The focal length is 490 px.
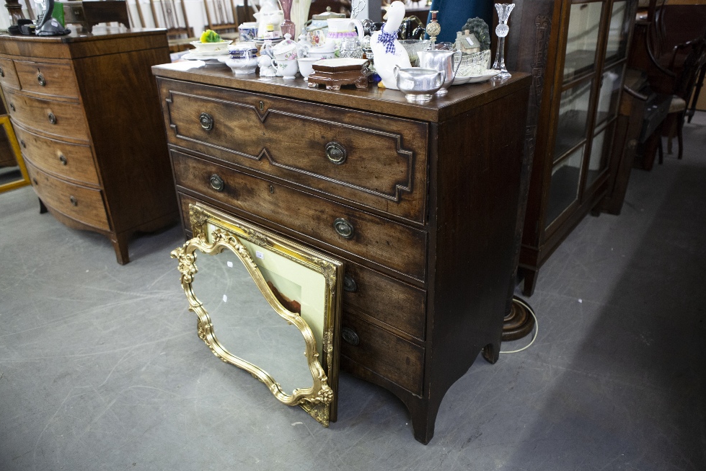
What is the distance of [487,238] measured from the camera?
1.55 metres

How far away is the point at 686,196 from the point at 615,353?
195cm

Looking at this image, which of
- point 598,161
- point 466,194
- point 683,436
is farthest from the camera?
point 598,161

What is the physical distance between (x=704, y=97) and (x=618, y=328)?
177 inches

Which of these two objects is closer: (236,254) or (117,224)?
(236,254)

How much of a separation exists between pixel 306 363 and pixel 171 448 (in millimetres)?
524

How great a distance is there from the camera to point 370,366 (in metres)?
1.66

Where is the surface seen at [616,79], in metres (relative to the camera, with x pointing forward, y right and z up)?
(2.65, 1.41, 0.83)

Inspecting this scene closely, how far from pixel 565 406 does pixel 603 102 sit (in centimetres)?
161

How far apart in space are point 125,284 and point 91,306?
0.70 ft

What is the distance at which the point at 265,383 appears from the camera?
1.88 meters

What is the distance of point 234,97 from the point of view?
5.18 feet

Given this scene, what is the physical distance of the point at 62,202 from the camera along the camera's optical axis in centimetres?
286

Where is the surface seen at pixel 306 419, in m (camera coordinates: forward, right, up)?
(1.75, -0.16, -0.65)

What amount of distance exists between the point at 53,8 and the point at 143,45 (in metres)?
0.42

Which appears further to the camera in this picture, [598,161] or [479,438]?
[598,161]

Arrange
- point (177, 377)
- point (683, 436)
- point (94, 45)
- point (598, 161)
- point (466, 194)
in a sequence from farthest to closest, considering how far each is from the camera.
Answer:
point (598, 161), point (94, 45), point (177, 377), point (683, 436), point (466, 194)

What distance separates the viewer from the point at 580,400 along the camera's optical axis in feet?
5.81

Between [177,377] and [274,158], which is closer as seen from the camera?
[274,158]

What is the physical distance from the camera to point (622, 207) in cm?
324

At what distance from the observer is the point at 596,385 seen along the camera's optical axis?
1836 millimetres

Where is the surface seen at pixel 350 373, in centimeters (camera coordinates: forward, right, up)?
(175, -1, -49)

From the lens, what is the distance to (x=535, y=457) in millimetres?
1562
